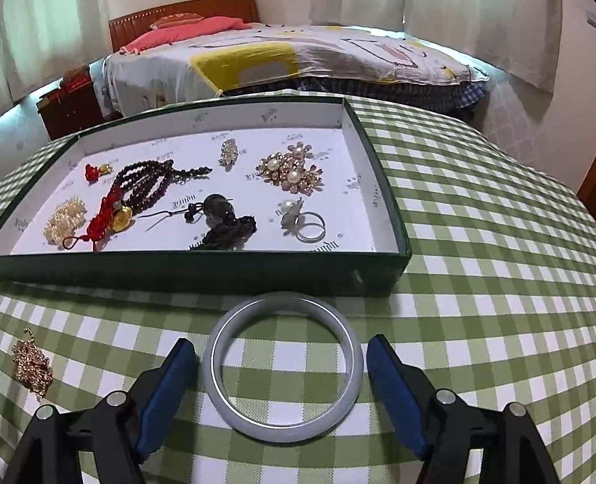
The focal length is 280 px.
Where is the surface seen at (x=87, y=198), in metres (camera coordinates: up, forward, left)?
(0.047, 0.202, 0.194)

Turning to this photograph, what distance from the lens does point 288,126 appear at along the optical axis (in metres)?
0.271

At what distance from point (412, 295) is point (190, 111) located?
0.883 ft

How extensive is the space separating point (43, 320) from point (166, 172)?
150 mm

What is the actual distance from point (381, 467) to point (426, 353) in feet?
0.191

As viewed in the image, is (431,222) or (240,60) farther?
(240,60)

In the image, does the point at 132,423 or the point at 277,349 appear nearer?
the point at 132,423

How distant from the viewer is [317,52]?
1.661ft

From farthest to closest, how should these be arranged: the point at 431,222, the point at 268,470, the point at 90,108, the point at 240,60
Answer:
the point at 90,108, the point at 240,60, the point at 431,222, the point at 268,470

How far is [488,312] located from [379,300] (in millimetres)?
72

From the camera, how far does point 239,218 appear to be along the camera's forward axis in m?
0.160

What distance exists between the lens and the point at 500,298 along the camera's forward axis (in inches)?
5.41

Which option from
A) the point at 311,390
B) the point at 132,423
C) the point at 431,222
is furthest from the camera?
the point at 431,222

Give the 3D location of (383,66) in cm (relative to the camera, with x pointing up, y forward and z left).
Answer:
(49.8, 63.9, -24.5)

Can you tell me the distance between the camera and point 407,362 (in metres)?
0.113

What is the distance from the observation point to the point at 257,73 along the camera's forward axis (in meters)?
0.456

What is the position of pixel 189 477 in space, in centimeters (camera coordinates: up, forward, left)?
(-9.3, 7.4, 4.2)

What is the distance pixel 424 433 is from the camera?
0.057 metres

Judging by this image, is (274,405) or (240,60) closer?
(274,405)

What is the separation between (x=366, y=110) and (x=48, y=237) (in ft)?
1.421

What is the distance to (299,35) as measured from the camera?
0.706 meters

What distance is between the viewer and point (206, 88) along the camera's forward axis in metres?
0.408

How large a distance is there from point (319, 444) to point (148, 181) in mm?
213
